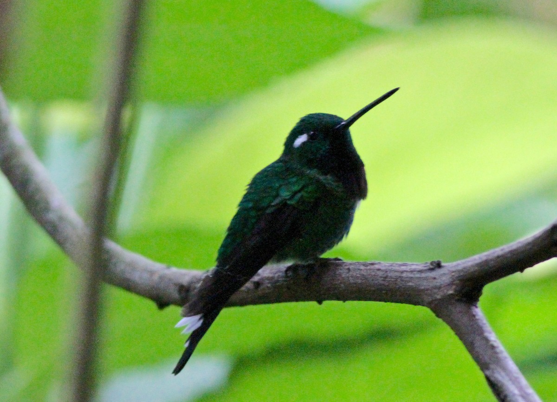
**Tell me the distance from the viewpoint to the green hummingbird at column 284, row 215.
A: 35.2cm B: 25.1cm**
B

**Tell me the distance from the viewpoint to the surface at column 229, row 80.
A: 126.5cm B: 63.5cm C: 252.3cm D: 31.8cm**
D

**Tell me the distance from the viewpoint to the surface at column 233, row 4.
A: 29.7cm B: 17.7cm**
A

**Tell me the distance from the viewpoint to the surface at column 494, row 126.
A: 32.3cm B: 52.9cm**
A

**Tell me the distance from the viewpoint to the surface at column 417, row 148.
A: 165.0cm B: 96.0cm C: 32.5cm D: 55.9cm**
C

